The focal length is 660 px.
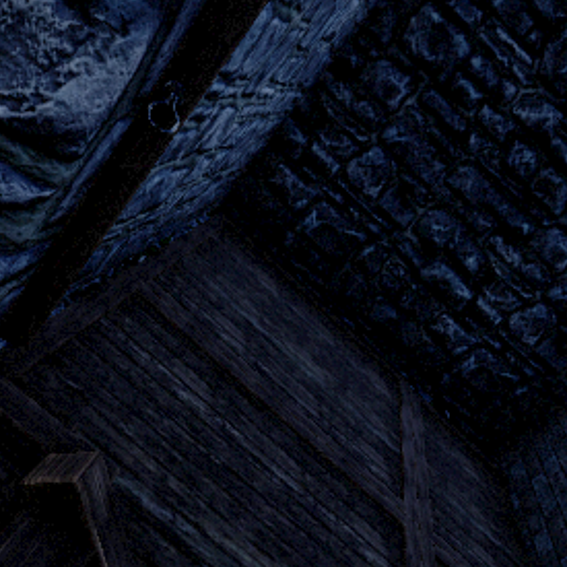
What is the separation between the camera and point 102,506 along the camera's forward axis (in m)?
1.88

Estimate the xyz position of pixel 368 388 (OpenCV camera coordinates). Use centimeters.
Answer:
(85, 112, 685)

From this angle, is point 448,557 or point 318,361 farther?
point 318,361

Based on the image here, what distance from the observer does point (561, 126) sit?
25.7 ft

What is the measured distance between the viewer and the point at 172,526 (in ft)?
9.93

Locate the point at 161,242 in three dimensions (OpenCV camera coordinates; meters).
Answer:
(-1.10, -0.32, 5.98)

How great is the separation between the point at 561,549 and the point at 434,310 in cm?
310

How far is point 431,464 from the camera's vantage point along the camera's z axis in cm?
649

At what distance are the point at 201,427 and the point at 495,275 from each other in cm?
508

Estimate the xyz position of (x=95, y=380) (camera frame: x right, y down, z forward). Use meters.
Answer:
(-1.05, 0.54, 3.55)

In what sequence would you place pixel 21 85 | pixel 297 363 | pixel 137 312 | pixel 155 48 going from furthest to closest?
1. pixel 297 363
2. pixel 137 312
3. pixel 155 48
4. pixel 21 85

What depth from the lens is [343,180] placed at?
796cm

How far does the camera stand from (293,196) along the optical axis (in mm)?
7996

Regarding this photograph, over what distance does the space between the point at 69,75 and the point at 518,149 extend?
684 cm

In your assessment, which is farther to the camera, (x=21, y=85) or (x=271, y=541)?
(x=271, y=541)

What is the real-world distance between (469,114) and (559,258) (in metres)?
1.87

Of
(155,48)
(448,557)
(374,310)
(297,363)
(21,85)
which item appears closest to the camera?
(21,85)

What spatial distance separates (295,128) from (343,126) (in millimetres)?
506

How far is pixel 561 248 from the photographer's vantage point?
793 cm

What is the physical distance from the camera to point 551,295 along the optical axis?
8.02 meters

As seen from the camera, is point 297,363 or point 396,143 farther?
point 396,143

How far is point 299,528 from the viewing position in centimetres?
384

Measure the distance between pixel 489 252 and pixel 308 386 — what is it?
10.9 feet
